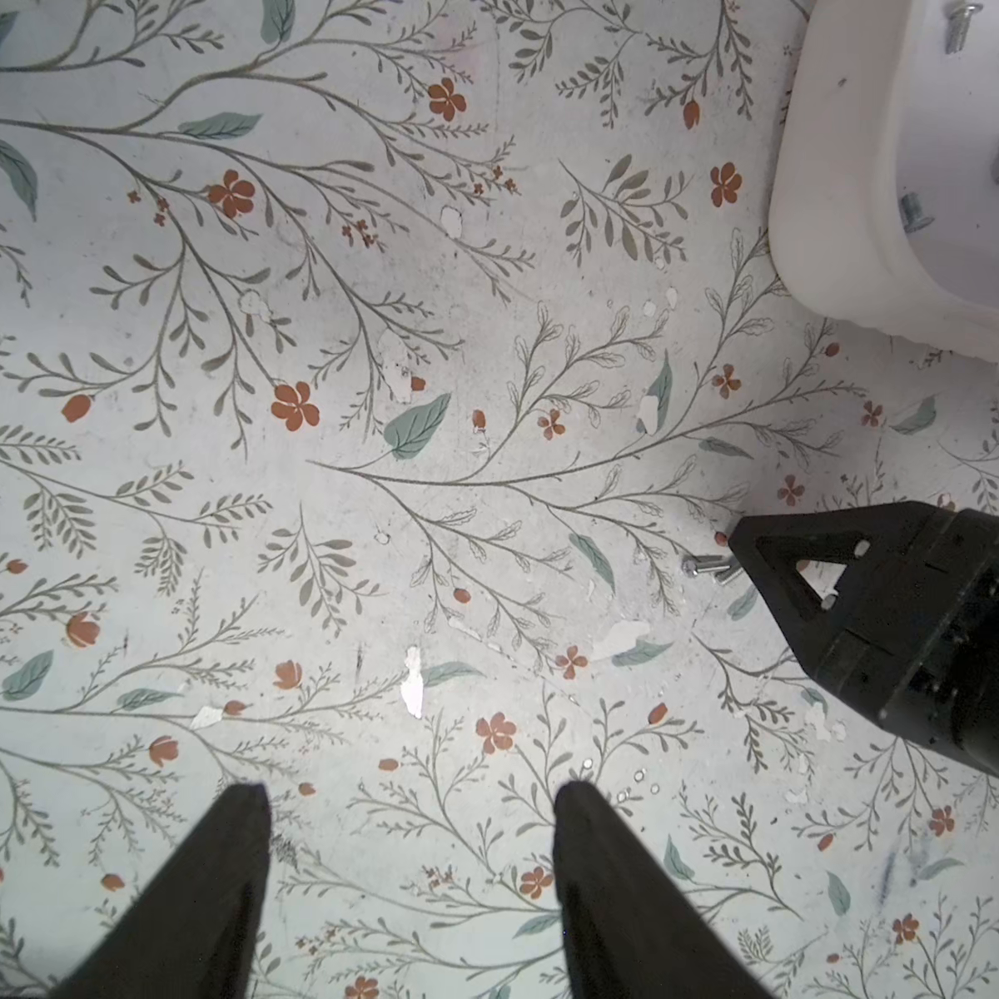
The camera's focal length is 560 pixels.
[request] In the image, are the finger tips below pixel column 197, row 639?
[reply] yes
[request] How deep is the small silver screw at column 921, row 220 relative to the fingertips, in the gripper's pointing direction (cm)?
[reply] 21.9
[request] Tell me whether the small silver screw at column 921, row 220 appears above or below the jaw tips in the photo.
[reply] above
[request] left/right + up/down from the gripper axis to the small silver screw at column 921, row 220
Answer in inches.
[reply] right: 9.0; up: 3.1
